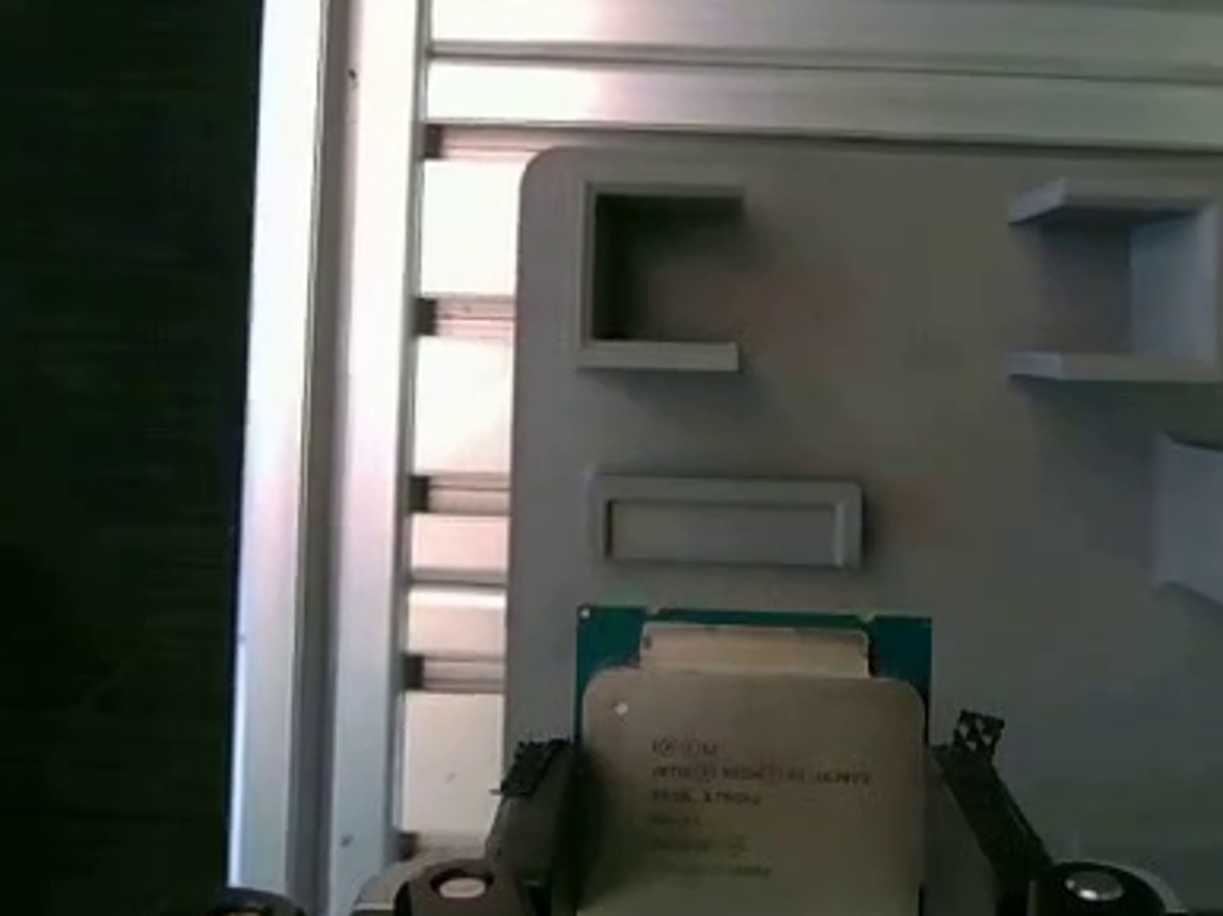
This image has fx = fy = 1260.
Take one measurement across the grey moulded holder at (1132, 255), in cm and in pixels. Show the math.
Physical size ~ 3.9 cm
Edges: (1117, 381), (1121, 179)
Apparent size = sqrt((1121 - 1117)**2 + (381 - 179)**2) = 202 px
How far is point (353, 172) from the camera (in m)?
0.286
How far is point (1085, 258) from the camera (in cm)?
27.6
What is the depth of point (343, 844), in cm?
28.1
